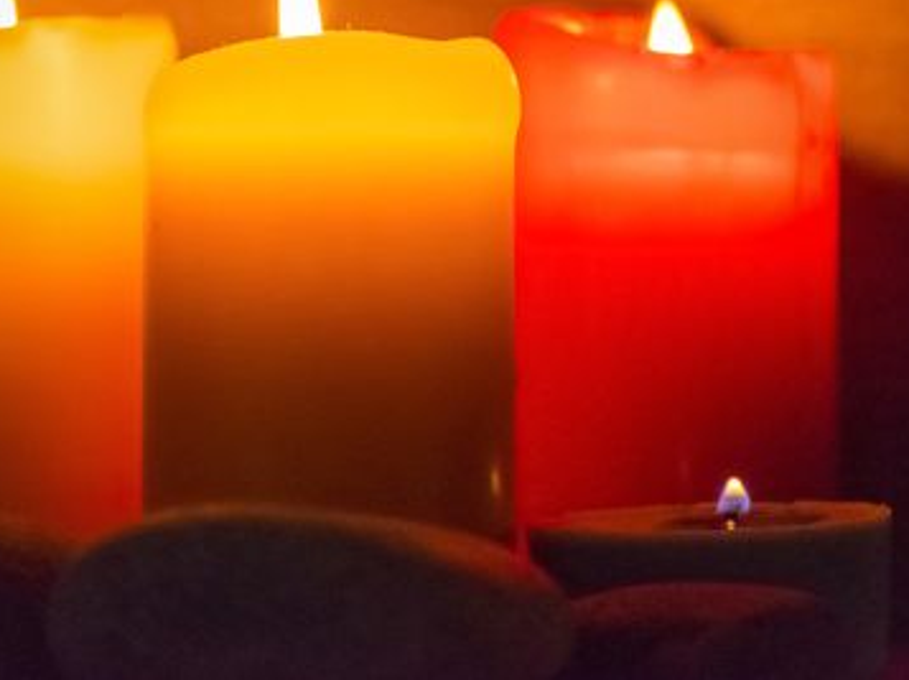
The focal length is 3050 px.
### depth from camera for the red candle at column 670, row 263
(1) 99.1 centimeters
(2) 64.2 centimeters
(2) 64.2 centimeters

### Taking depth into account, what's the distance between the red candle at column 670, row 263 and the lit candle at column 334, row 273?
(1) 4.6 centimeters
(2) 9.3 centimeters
(2) 9.3 centimeters

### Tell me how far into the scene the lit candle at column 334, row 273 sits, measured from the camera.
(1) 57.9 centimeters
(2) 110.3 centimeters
(1) 57.9 centimeters

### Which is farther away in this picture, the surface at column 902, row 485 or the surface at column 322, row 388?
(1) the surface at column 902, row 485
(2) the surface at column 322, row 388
(1) the surface at column 902, row 485

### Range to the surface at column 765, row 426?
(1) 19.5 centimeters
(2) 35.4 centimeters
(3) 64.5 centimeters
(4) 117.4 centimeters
(3) 64.5 centimeters

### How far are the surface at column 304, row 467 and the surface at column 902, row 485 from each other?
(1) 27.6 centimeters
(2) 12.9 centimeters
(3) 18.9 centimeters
(3) 18.9 centimeters

